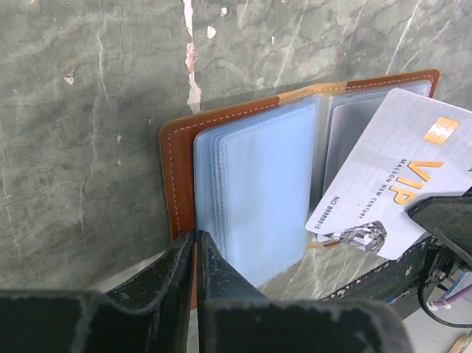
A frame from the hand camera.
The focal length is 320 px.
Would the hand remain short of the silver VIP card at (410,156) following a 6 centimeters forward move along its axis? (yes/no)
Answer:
No.
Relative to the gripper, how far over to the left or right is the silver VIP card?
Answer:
Right by 8.7 centimeters.
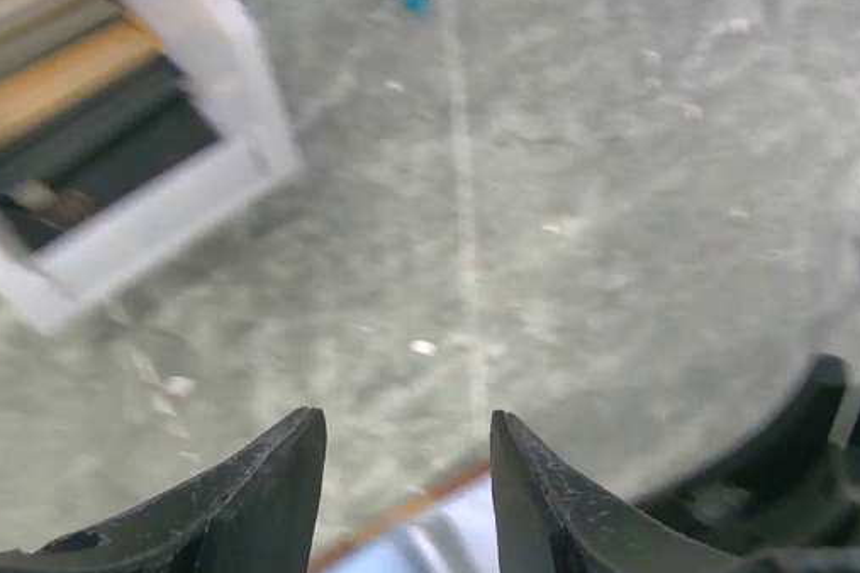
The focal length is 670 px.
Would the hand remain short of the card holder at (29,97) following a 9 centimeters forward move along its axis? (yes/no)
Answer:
Yes.
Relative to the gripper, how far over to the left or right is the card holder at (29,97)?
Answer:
Left by 15.9 centimeters.
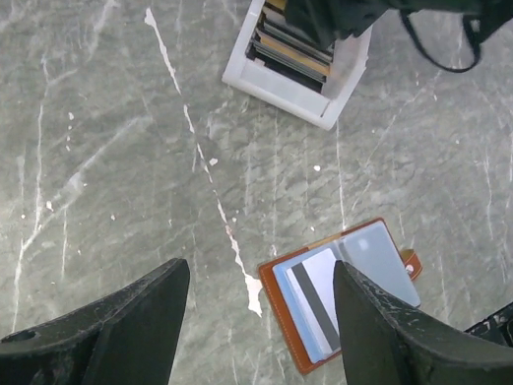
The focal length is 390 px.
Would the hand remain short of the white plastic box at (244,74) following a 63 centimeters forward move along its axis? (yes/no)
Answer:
No.
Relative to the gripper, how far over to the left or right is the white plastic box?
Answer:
Left by 3.4 centimeters.
